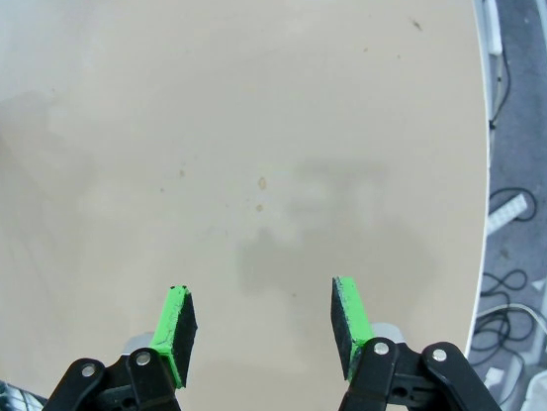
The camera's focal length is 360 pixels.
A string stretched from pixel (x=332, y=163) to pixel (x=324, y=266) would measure 96 millimetres.
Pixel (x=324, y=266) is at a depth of 330 millimetres.
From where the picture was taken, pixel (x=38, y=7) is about 343 millimetres away.
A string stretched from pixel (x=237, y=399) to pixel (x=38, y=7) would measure 539 millimetres.
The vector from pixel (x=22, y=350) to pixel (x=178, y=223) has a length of 289 millimetres.
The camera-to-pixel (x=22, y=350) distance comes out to 356 millimetres.
